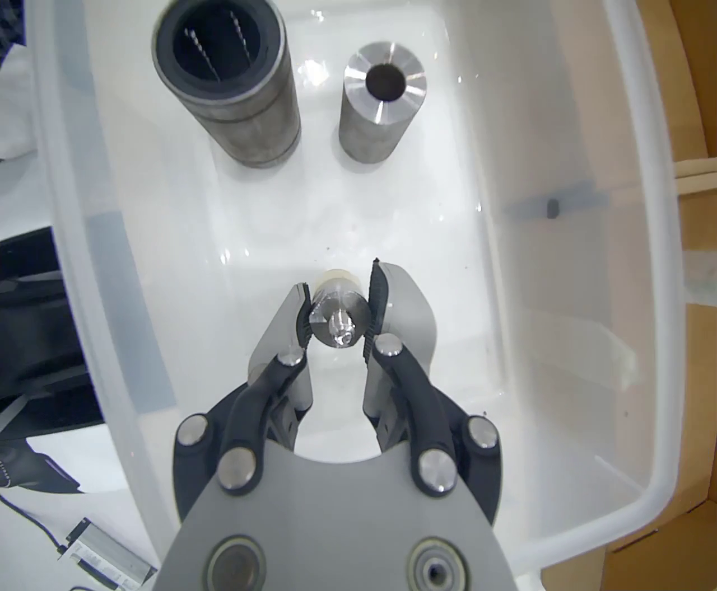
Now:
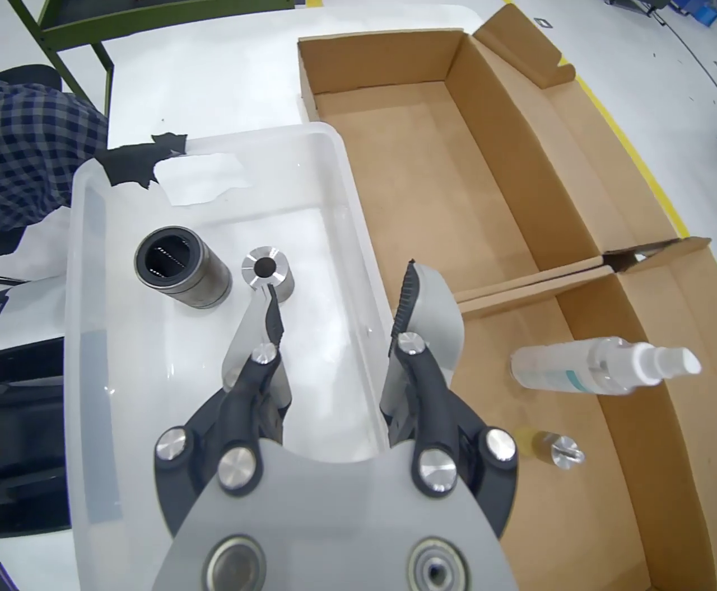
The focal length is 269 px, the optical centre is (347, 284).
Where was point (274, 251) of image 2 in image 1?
[399, 51]
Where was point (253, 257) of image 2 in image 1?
[366, 59]
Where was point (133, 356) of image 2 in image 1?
[166, 237]
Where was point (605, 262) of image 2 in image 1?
out of view
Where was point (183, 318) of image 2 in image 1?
[232, 181]
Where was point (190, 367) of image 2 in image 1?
[253, 255]
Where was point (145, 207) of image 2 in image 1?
out of view
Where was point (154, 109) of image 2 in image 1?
out of view
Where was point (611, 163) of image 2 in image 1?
out of view
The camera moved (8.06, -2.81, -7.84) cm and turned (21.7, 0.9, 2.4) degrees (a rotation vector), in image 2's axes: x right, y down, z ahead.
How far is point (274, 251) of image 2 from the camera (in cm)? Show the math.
Match in image 1: (399, 51)
Lens distortion: too large to triangulate
Depth ≈ 22.6 cm
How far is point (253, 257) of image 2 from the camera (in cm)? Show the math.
Match in image 1: (366, 59)
Lens distortion: too large to triangulate
Depth ≈ 22.4 cm
